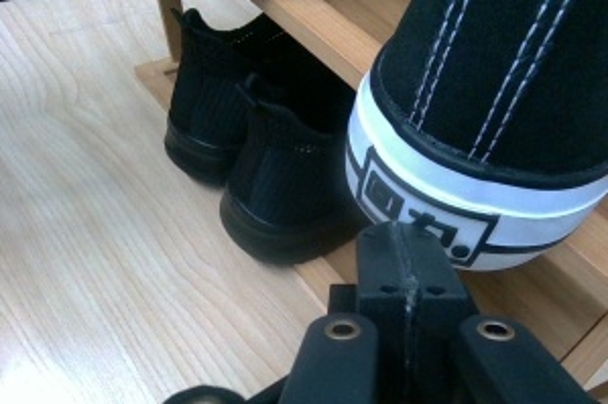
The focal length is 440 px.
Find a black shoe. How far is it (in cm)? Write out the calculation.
Pixel: (291, 216)
Endpoints: (288, 89), (293, 261)
Size in the image = √((293 − 288)² + (261 − 89)²) = 172 px
Real size ≈ 11.6 cm
Distance from the camera = focal length × real size / size in the image = 440 × 11.6 / 172 = 29.7 cm
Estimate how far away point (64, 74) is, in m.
0.425
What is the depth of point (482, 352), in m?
0.068
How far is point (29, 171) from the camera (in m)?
0.353
